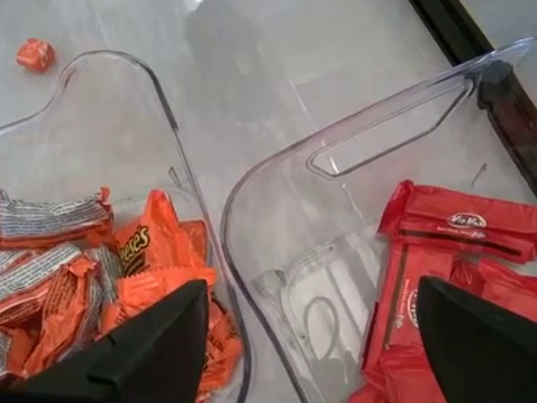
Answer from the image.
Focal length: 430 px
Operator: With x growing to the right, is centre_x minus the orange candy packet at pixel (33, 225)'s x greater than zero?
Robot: Yes
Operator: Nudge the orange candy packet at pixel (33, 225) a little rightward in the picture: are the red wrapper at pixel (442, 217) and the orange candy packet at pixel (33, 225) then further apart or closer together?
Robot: Closer together
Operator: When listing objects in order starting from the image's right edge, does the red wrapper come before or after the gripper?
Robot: Before
